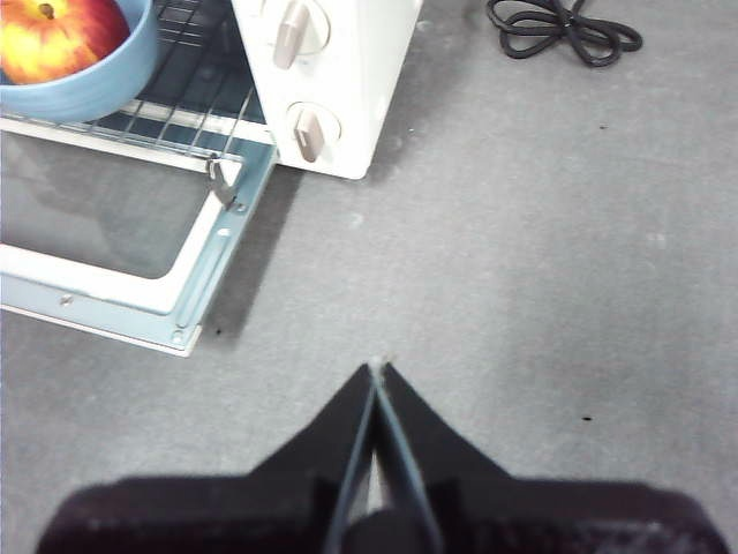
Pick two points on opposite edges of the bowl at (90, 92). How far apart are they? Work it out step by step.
Real size: about 8.9 cm
Opposite edges: (25, 115), (157, 28)
Apparent size = sqrt((157 - 25)^2 + (115 - 28)^2) = 158 px
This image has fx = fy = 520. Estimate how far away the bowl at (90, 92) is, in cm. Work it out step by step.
Depth = focal length * real size / apparent size = 520 * 8.9 / 158 = 29.3 cm
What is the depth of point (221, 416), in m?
0.333
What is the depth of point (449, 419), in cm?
33.0
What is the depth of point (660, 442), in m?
0.323
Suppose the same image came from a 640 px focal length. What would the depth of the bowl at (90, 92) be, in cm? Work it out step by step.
Depth = focal length * real size / apparent size = 640 * 8.9 / 158 = 36.1 cm
